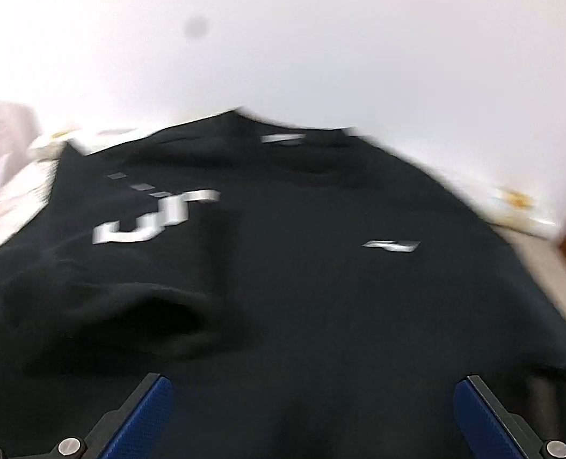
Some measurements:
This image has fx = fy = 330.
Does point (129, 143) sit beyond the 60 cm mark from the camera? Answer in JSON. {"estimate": false}
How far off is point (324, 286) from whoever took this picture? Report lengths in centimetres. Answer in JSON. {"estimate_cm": 30.4}
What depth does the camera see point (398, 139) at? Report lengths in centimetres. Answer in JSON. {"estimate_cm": 47.8}
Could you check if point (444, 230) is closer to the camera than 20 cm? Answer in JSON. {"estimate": false}
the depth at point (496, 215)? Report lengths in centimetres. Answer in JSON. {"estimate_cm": 45.5}
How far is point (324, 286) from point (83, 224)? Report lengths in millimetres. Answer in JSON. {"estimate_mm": 279}
